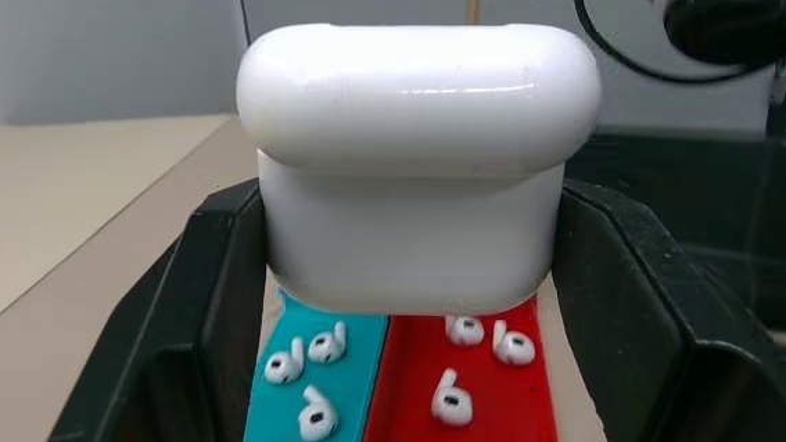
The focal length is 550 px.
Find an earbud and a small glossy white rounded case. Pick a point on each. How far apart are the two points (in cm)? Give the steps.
Earbud: at (452, 403), depth ~ 23.4 cm
Small glossy white rounded case: at (415, 144), depth ~ 7.2 cm
Difference in the image plane ~ 11.0 cm
Depth difference = 23.4 - 7.2 = 16.2 cm
Distance = sqrt(difference in the image plane**2 + depth difference**2) = sqrt(11.0**2 + 16.2**2) = 19.6 cm
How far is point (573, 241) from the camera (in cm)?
8.5
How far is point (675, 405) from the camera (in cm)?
6.1
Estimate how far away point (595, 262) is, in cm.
7.7
